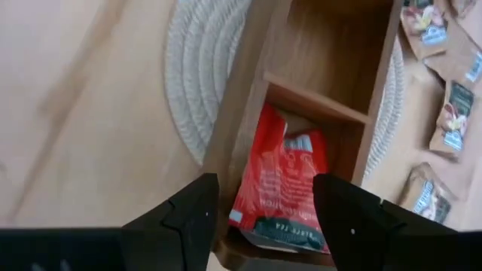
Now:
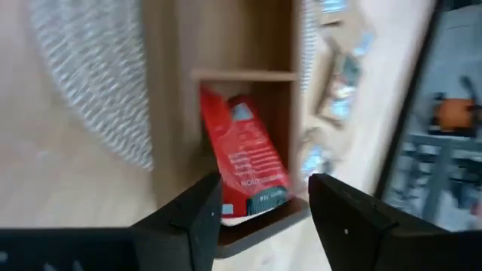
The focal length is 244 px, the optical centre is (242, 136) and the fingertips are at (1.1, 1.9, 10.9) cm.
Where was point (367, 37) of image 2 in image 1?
[476, 60]
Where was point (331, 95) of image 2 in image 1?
[442, 127]
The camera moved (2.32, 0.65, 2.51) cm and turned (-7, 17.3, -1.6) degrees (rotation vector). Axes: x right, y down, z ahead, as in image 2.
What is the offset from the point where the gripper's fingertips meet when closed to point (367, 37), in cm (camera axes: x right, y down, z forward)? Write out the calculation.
In image 1: (476, 60)
Lens distortion: small
Without the rotation = (476, 60) rotated by (7, -17.3, 1.6) degrees = (371, 50)
Parallax in y = 50 - 37 = 13 px
Pixels from centre = 50 - 136 = -86 px
Depth = (focal length * move down - pixels from centre * move ahead) / parallax = (244 * 0.65 - (-86) * 2.51) / 13 = (158.6 - (-215.86)) / 13 = 374.46 / 13 = 28.8 cm
Right of the camera ~ 14.9 cm
Down from the camera ~ -11.9 cm
From the fingertips = (right, down, depth) - fingertips = (14.9, -11.9, 28.8) - (1.1, 1.9, 10.9) = (13.8, -13.8, 17.9) cm
Between the fingers? no
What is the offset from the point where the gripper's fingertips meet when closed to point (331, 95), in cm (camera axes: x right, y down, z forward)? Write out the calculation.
In image 1: (442, 127)
Lens distortion: small, but there's too little parallax to triangulate reliably
Depth by eye ~ 25.5 cm
Right of the camera = (x - centre x) * depth / focal length = (331 - 242) * 25.5 / 244 = 9.3 cm
Down from the camera = (y - centre y) * depth / focal length = (95 - 136) * 25.5 / 244 = -4.3 cm
From the fingertips = (right, down, depth) - fingertips = (9.3, -4.3, 25.5) - (1.1, 1.9, 10.9) = (8.2, -6.2, 14.6) cm
Between the fingers? no
